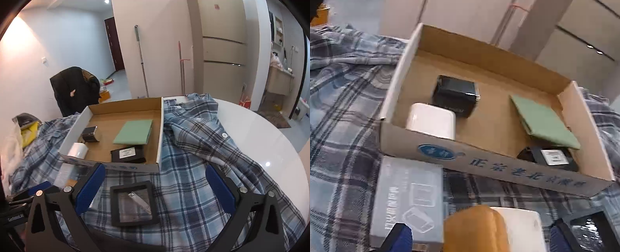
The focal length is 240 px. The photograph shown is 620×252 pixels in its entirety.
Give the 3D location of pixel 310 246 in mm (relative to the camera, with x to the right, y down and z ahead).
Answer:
(-95, 67, 111)

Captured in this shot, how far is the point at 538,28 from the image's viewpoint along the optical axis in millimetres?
1348

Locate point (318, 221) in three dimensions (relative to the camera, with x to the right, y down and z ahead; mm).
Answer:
(-102, 60, 135)

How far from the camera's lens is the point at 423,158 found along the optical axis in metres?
0.194

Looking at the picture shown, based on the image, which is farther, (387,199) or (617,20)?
(617,20)

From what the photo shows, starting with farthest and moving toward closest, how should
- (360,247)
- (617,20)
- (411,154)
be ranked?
(617,20) → (411,154) → (360,247)

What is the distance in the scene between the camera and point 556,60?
4.246 feet

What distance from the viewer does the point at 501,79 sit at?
344mm

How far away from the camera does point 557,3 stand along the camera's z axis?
3.882 feet

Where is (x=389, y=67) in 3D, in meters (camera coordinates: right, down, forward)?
(-0.092, -0.073, 0.283)

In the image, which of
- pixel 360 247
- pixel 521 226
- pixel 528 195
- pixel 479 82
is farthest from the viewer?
pixel 479 82

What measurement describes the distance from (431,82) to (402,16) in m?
1.477

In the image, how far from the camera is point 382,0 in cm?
259.4

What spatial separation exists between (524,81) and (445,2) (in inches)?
53.70

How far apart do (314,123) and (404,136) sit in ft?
0.283

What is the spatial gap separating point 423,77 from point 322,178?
0.165 metres

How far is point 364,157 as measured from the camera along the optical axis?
0.184 meters

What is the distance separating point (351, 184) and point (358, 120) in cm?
7.0

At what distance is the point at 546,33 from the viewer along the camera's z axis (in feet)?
4.076

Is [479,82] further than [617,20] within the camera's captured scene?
No

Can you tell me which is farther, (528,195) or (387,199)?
(528,195)

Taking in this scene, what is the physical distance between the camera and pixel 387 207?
144 mm

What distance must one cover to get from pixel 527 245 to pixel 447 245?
5.8 centimetres
